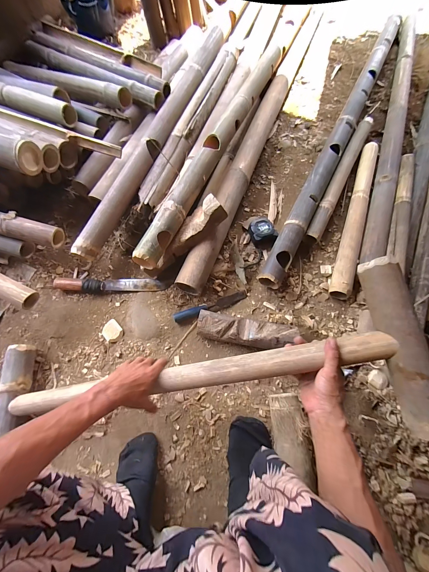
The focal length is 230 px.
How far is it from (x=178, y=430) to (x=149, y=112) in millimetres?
1072

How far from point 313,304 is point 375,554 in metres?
0.575

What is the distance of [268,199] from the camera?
2.770 feet

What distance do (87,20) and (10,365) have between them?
4.908 ft

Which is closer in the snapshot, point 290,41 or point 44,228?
point 44,228

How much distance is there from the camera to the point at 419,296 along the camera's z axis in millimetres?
613

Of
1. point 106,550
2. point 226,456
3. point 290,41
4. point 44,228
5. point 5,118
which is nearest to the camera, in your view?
point 106,550

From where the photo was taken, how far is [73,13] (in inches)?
43.25

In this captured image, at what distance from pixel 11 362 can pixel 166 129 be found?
83.9cm

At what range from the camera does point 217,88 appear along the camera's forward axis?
88.3 cm

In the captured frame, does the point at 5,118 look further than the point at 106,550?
Yes

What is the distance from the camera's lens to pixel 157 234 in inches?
24.16

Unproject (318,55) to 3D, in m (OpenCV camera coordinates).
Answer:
(0.498, -1.110, 1.130)

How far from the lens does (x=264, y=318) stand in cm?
68.1

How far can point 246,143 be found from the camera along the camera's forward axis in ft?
2.706

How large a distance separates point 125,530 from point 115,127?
1.121m

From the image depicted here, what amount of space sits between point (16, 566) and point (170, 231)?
0.621 metres

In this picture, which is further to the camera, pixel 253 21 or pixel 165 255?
pixel 253 21

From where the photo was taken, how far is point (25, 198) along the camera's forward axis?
2.382ft

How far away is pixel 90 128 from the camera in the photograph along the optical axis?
0.812 m

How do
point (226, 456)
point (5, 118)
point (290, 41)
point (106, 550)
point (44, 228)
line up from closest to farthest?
point (106, 550), point (226, 456), point (44, 228), point (5, 118), point (290, 41)

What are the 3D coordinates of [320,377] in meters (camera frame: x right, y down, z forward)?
(0.176, 0.152, 0.391)

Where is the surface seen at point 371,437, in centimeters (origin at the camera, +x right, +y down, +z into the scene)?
(38.8, 37.5, 58.1)
